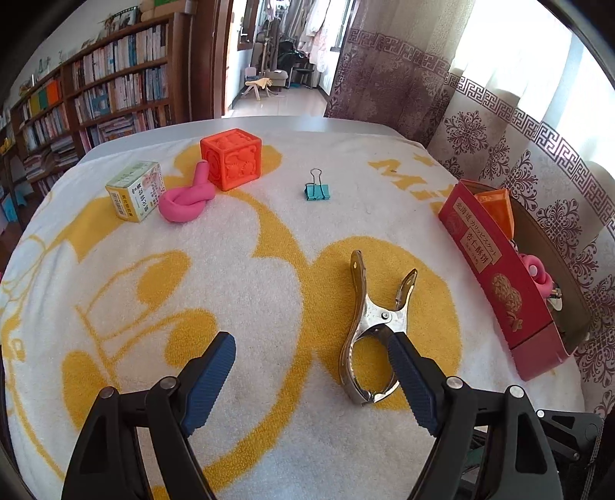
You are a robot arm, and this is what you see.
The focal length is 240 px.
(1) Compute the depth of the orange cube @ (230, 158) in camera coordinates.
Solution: approximately 21.8 centimetres
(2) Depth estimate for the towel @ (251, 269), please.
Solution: approximately 18.1 centimetres
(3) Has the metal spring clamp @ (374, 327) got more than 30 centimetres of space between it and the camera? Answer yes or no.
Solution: no
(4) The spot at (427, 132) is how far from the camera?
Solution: approximately 51.7 centimetres
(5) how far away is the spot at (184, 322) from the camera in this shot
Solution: approximately 14.4 centimetres
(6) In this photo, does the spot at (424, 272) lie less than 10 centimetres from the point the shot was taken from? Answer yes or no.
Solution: no
